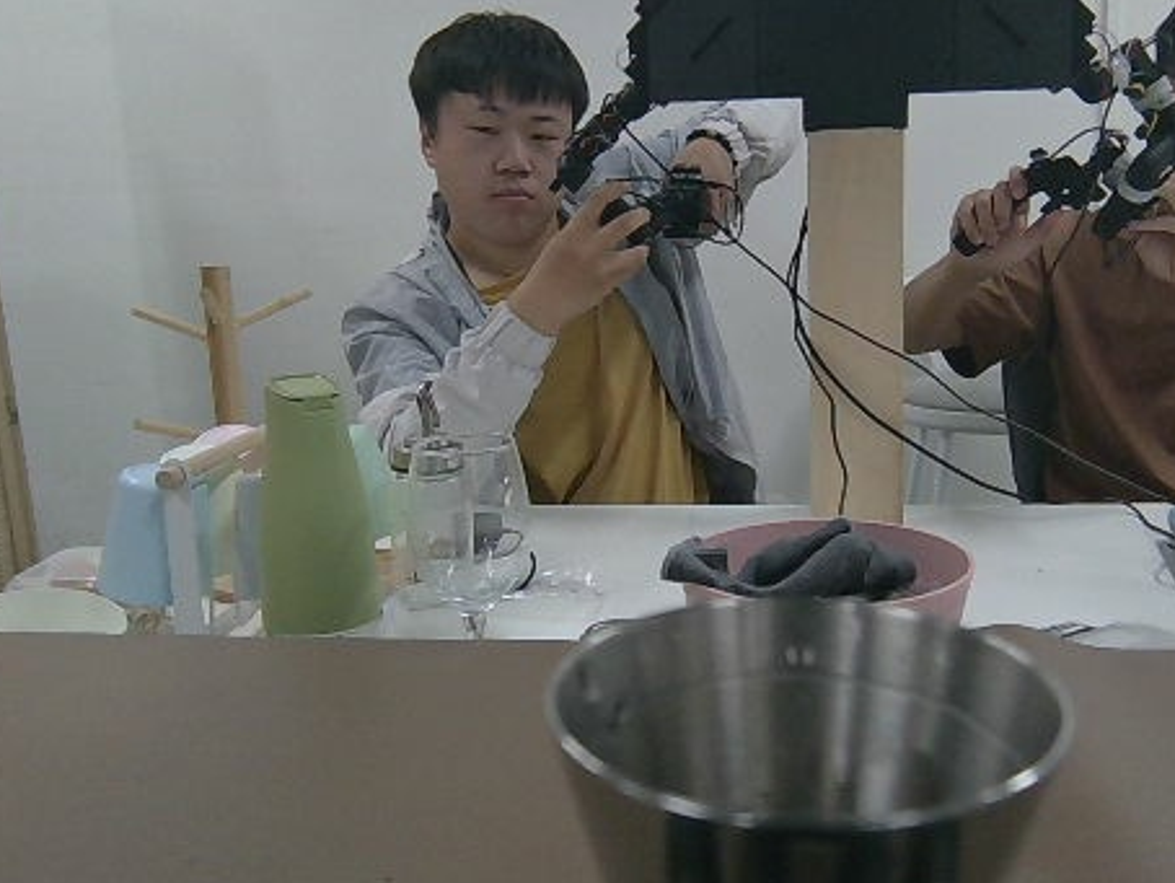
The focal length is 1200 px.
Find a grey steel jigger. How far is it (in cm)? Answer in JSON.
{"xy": [821, 855], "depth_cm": 17.8}
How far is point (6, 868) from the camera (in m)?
0.438
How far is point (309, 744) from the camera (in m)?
0.533
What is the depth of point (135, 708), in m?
0.575
